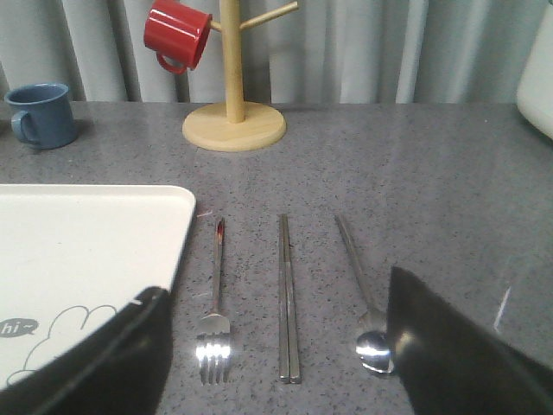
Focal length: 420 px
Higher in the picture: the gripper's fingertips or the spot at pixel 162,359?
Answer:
the gripper's fingertips
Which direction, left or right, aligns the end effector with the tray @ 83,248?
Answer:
left
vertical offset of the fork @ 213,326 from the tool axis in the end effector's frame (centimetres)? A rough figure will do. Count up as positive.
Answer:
-14
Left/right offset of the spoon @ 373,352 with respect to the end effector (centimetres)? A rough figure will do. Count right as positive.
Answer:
7
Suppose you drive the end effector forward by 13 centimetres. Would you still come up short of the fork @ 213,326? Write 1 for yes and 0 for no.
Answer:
1
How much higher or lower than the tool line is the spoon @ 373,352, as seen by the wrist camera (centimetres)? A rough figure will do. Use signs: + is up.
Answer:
-14
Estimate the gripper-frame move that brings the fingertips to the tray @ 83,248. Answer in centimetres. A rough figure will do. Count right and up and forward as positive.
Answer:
-18, -11, 26
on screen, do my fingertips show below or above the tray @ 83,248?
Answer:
below
